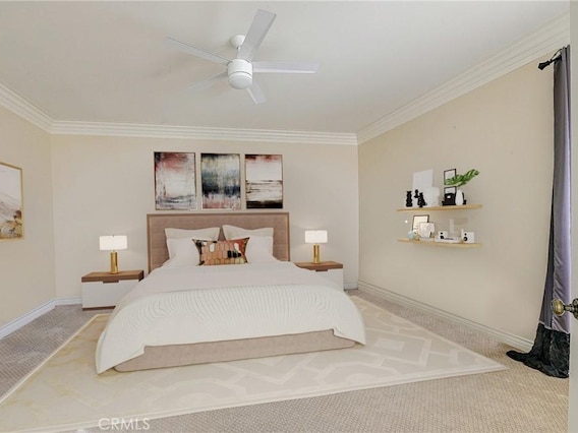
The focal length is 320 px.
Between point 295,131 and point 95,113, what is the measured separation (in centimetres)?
283

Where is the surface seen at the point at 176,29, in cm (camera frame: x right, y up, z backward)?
(-84, 139, -237)

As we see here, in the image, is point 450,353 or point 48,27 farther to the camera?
point 450,353

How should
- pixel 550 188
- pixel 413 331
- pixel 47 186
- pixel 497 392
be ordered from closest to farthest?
pixel 497 392, pixel 550 188, pixel 413 331, pixel 47 186

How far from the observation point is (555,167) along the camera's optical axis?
2.44m

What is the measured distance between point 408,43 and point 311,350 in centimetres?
267

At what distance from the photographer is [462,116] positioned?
11.1 feet

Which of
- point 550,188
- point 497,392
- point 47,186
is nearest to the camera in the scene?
point 497,392

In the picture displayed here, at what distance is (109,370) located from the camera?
2.41 meters

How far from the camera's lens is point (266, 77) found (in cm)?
318

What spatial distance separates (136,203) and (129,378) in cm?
290

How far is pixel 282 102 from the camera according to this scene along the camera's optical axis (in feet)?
12.7

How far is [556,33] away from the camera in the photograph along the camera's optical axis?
2.51 metres

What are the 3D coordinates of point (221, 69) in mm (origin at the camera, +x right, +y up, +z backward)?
(-643, 1389, -3022)

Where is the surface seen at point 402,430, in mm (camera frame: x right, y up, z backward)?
(610, -1157, -1766)

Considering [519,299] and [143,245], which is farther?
[143,245]

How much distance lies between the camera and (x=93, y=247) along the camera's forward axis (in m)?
4.48

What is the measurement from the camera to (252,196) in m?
5.06

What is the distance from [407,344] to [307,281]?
3.44 feet

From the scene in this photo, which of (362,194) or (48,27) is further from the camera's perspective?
(362,194)

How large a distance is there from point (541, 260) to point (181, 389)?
2910 mm

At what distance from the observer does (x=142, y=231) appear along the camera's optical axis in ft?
15.2

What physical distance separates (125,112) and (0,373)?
3035 mm
